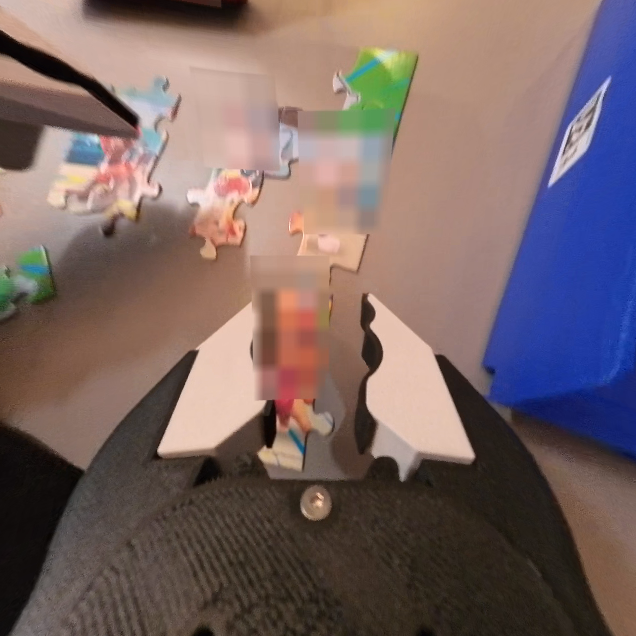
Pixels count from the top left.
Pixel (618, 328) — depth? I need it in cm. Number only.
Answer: 6.7
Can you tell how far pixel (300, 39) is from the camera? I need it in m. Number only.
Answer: 0.216
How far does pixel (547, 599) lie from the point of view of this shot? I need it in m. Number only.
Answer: 0.039
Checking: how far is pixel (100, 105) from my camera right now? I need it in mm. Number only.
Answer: 144
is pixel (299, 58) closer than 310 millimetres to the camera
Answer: Yes.
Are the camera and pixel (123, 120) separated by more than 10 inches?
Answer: No.
